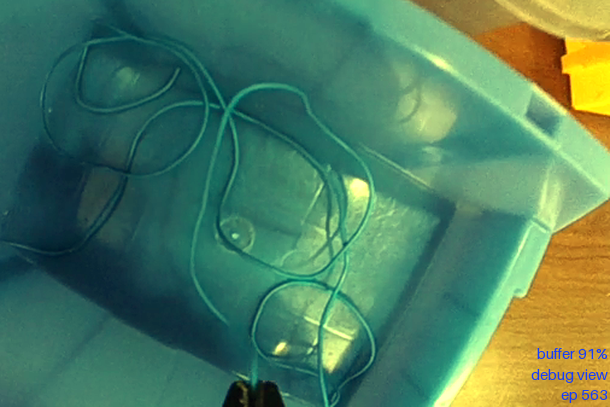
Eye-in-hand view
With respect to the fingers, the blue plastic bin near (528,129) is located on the right.
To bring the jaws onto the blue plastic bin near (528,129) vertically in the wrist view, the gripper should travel seven centimetres up.
